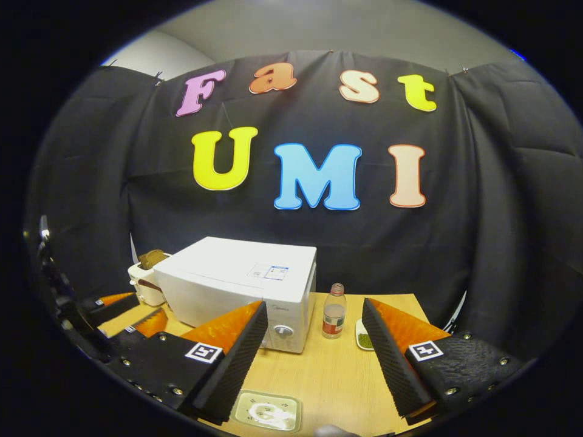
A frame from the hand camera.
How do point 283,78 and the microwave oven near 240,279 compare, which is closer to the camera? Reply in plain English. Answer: The microwave oven near 240,279 sits closer.
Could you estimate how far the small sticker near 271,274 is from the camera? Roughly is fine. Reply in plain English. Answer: Around 433 millimetres.
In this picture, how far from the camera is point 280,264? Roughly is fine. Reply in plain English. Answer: About 483 millimetres.
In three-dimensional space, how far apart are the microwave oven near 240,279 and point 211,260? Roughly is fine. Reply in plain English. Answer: Looks like 146 millimetres.
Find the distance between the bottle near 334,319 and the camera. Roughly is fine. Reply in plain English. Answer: About 426 millimetres from the camera.
